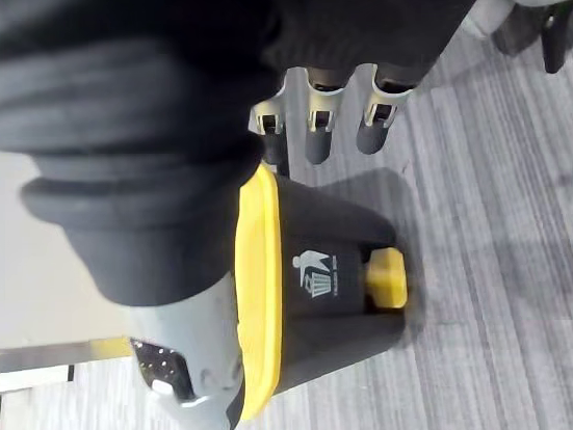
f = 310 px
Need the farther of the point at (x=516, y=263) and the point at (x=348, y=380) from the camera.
the point at (x=348, y=380)
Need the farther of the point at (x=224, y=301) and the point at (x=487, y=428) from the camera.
the point at (x=487, y=428)
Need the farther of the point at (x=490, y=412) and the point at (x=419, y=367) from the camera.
the point at (x=419, y=367)
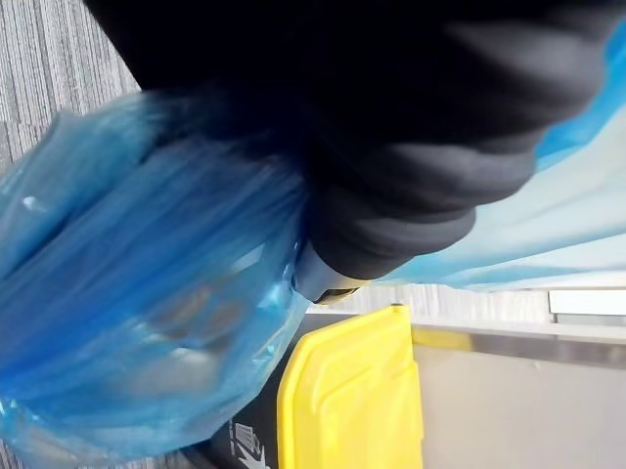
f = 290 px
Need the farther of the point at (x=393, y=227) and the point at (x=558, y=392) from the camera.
the point at (x=558, y=392)
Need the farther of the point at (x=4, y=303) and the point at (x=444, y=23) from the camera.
the point at (x=4, y=303)
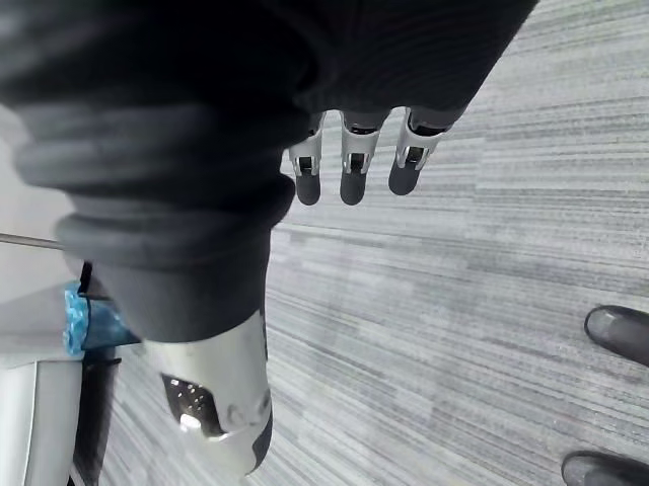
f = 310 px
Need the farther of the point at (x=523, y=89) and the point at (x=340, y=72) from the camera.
the point at (x=523, y=89)
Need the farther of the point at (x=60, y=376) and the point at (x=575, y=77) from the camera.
the point at (x=60, y=376)
